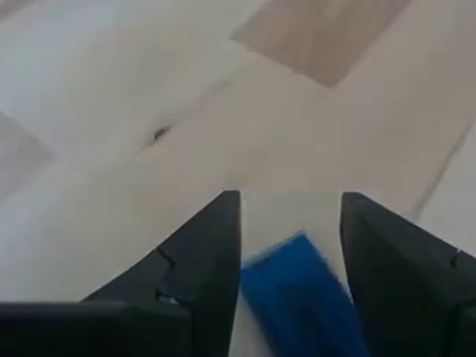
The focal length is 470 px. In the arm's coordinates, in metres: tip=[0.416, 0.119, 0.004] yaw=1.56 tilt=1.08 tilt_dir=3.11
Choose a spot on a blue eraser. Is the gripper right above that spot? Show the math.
Blue eraser: at (297, 297)
Where the gripper would land: (286, 240)
Error right in the image ~ 0.002 m
Error up in the image ~ -0.016 m
Image right, in the arm's axes = (cos(yaw), sin(yaw)) = (cos(1.56), sin(1.56)) = (0.011, 1.000)
Image up, in the arm's axes = (-sin(yaw), cos(yaw)) = (-1.000, 0.011)
Move = error right * image right + error up * image up = 0.002 * (0.011, 1.000) + (-0.016) * (-1.000, 0.011) = (0.016, 0.002) m
New position = tip + move = (0.416, 0.119) + (0.016, 0.002) = (0.432, 0.121) m
Length of the move = sqrt(0.016**2 + 0.002**2) = 0.016 m
Lined up (within 0.02 m)? 0.016 < 0.02, so yes
